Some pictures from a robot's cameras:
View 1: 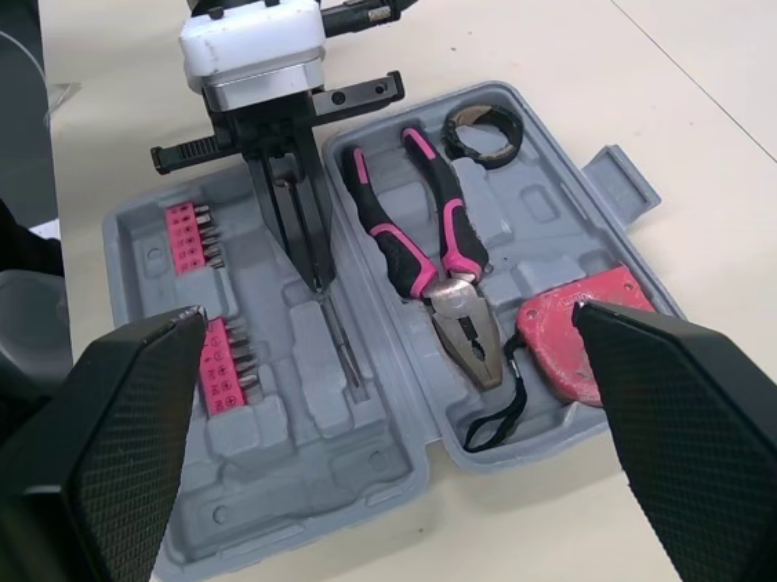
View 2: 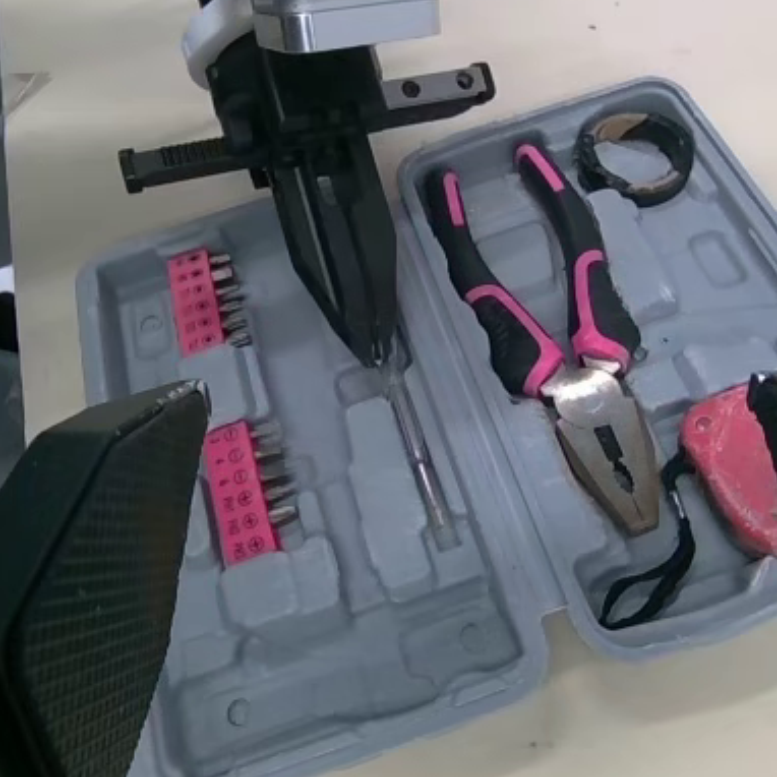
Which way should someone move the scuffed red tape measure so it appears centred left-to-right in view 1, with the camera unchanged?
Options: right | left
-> left
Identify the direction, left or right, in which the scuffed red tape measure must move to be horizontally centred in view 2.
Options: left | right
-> right
